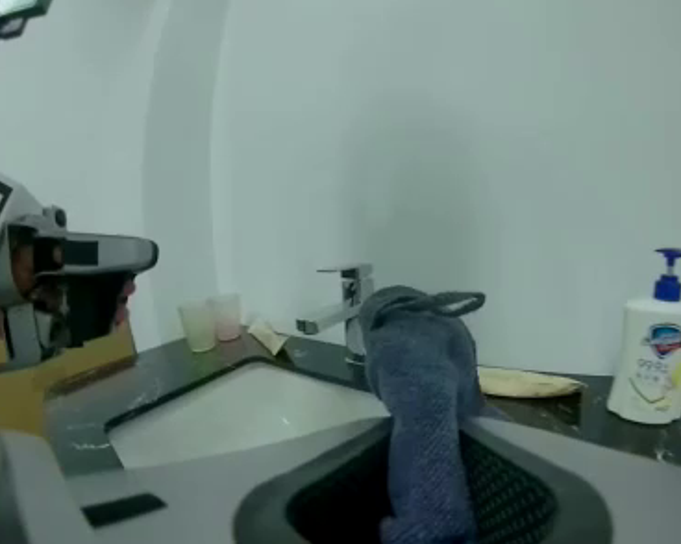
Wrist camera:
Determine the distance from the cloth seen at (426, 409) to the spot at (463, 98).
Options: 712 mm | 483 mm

483 mm

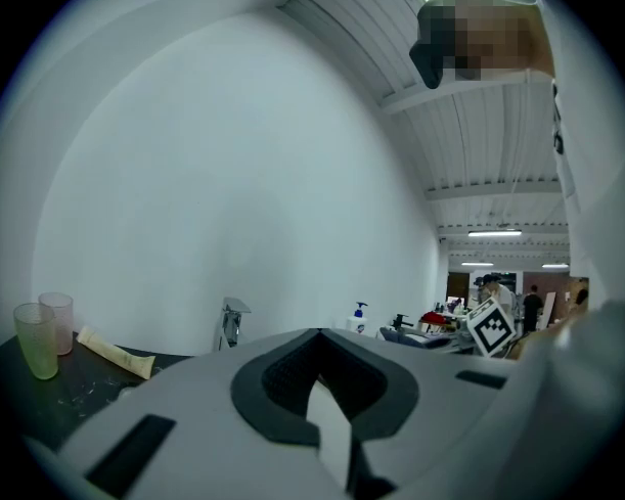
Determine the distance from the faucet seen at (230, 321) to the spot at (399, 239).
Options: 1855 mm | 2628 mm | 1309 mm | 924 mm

1309 mm

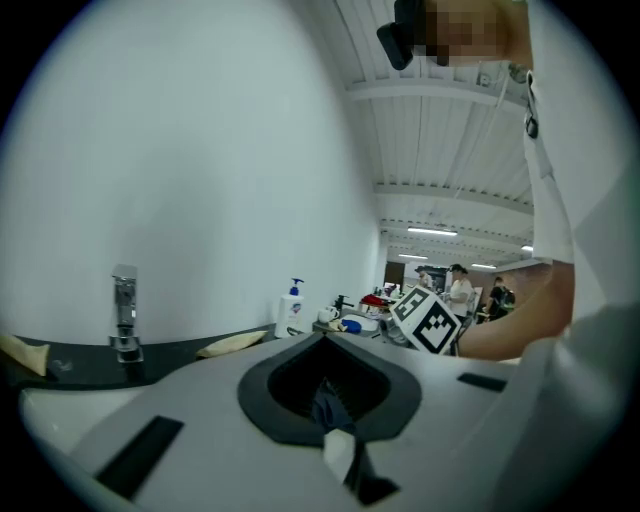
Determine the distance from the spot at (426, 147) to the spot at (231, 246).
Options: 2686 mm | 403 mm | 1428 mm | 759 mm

2686 mm

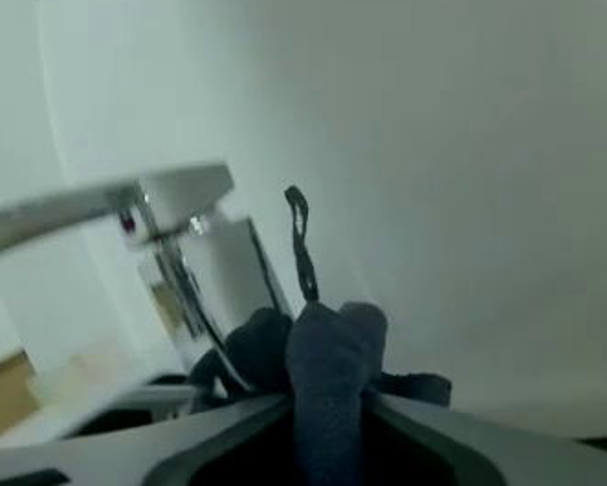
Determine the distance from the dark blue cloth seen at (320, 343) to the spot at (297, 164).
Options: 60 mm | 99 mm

99 mm

